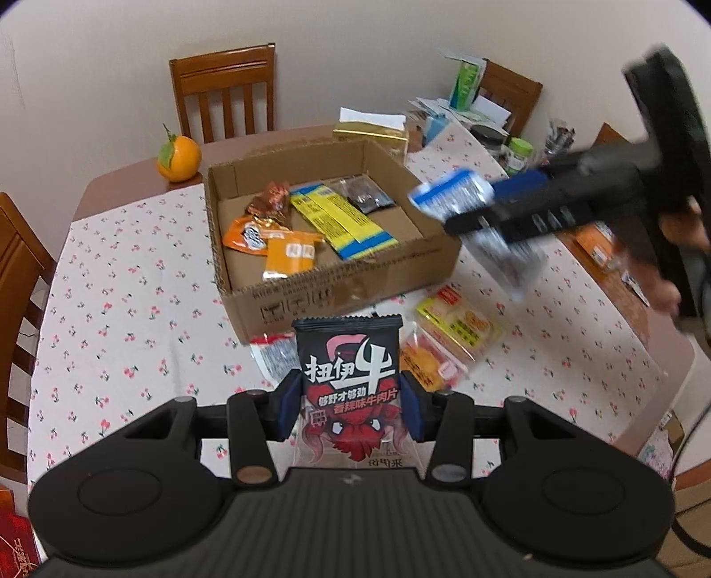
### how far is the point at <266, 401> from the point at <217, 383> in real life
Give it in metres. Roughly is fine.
0.21 m

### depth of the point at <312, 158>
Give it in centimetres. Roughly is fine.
45 cm

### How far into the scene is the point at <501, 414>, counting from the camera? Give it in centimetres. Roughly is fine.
10 cm

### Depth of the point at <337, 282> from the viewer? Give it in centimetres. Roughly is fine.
30 cm

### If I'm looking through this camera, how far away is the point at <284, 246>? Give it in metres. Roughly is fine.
0.33 m

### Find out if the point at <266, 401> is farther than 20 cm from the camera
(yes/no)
no

